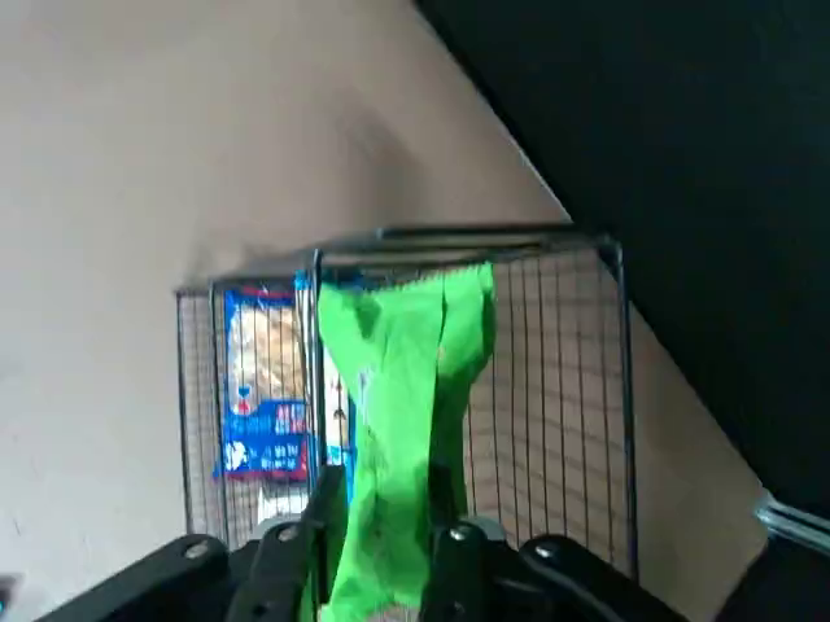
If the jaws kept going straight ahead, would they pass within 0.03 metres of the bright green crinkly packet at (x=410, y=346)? No
